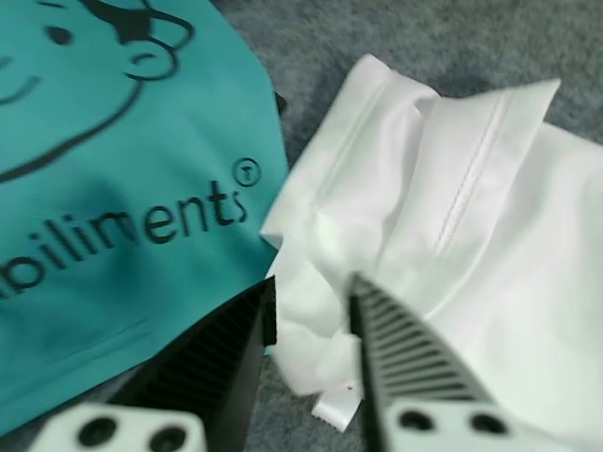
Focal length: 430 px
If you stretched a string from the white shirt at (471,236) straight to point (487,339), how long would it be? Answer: roughly 42 mm
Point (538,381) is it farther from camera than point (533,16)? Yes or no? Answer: no
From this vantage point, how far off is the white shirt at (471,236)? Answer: roughly 171 mm
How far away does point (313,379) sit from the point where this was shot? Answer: roughly 171 mm
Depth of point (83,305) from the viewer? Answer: roughly 160 mm
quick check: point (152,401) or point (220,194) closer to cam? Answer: point (152,401)
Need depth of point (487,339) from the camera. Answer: roughly 173 mm
